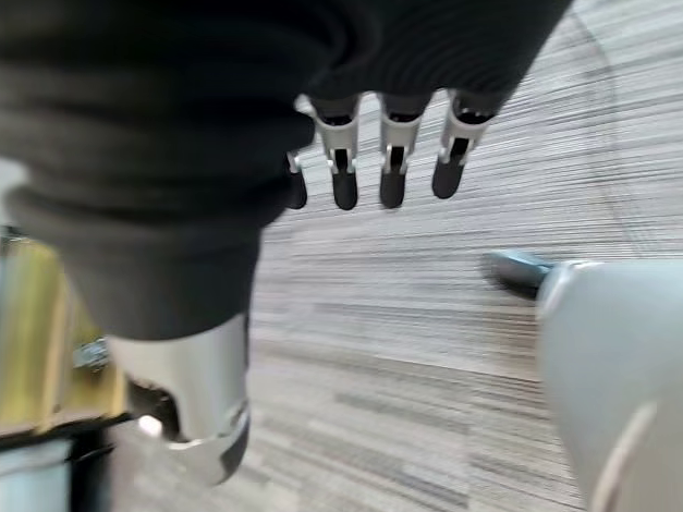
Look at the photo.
<question>How much distance lies between the spot at pixel (x=517, y=186) and the spot at pixel (x=498, y=382), point to point in mm? Just the number.</question>
<answer>305</answer>
<question>The spot at pixel (x=418, y=63) vs the spot at pixel (x=170, y=498): is the first one farther from the camera? Reply YES or NO.</question>
<answer>NO</answer>
<question>How far from the camera would you say the spot at pixel (x=229, y=350) is in mm? Just the number.</question>
<answer>69</answer>
<question>Depth of the spot at pixel (x=555, y=499) from the viewer in mm? Just the number.</question>
<answer>467</answer>
